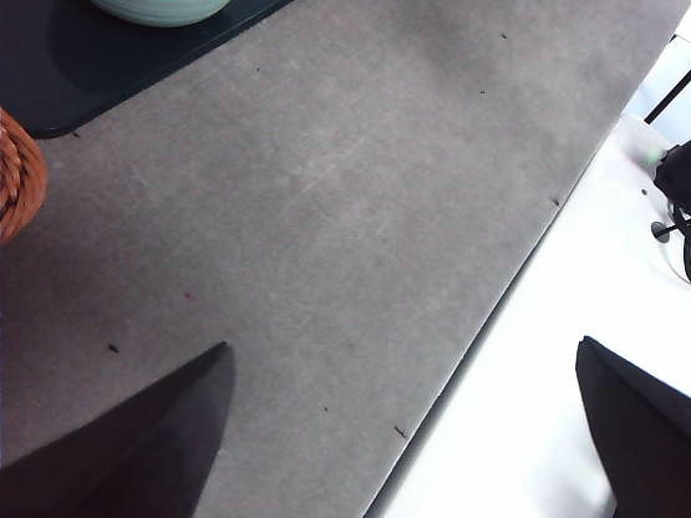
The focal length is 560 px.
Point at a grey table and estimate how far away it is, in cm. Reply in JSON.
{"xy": [375, 196], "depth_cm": 38.0}
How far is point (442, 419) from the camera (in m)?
0.338
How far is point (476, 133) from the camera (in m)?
0.442
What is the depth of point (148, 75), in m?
0.343
